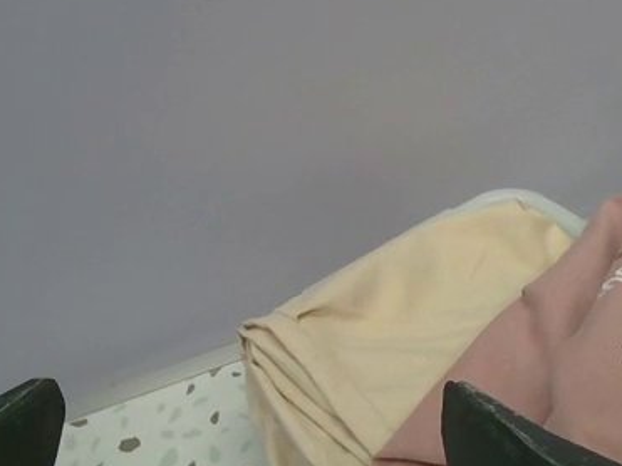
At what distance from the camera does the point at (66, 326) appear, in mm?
~547mm

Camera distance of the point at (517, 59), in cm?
~51.5cm

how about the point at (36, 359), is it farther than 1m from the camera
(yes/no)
no

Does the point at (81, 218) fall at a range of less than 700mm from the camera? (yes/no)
yes

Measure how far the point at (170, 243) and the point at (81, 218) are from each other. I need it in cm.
~7.4cm

